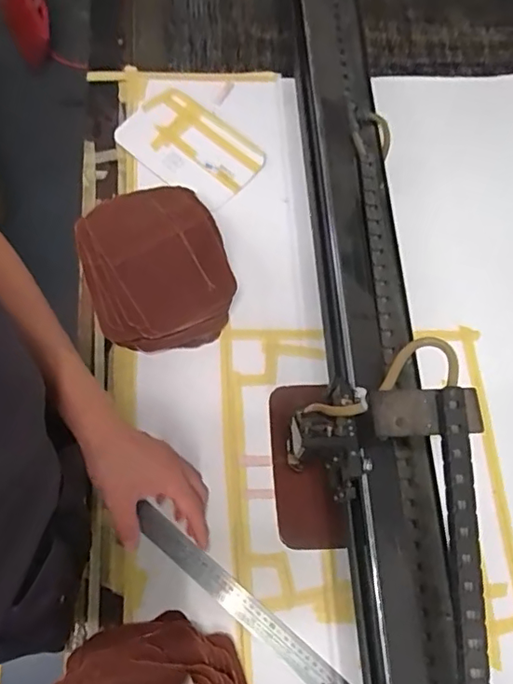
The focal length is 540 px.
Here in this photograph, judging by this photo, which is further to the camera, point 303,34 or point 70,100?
point 70,100

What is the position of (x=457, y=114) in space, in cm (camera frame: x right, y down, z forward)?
(30.5, -33.9, 88.8)

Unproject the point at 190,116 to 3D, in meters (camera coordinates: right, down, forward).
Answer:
(-0.098, -0.318, 0.825)

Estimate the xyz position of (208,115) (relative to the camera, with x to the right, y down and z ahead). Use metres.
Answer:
(-0.072, -0.319, 0.825)

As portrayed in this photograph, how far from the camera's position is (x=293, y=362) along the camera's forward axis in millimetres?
690

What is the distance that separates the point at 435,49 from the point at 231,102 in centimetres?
33.3

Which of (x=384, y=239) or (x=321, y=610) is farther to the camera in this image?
(x=384, y=239)

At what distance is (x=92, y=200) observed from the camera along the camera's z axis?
29.68 inches

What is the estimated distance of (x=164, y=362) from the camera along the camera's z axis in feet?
2.212

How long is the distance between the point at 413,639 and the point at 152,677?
254 millimetres

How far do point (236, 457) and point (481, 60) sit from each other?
0.725 m

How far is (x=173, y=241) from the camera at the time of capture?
2.247 feet

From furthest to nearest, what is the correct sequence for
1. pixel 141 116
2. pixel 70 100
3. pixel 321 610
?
pixel 70 100 → pixel 141 116 → pixel 321 610

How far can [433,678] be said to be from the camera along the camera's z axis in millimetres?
449

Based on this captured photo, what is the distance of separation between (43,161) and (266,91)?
1176mm

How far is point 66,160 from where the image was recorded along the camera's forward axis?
1.769 metres

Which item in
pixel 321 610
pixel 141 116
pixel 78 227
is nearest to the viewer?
pixel 321 610

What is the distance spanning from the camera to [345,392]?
1.659ft

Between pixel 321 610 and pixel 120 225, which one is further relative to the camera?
pixel 120 225

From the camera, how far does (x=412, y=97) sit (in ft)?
2.913

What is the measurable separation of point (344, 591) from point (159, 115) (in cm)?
69.4

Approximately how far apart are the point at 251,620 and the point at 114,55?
800mm

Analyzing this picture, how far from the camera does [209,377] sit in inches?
26.43
